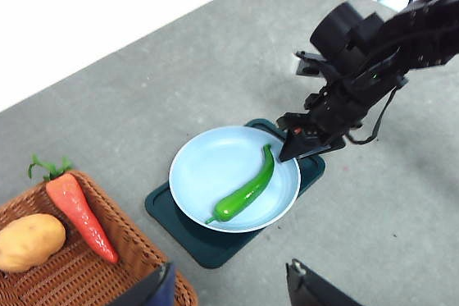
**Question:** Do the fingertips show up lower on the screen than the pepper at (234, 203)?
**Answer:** yes

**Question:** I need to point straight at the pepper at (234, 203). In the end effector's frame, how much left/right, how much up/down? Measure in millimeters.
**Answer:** 4 to the right; 126 down

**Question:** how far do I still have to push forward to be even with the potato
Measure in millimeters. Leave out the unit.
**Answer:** 300

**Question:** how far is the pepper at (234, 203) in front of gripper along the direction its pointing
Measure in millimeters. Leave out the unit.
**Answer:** 390

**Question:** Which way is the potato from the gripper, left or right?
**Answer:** left

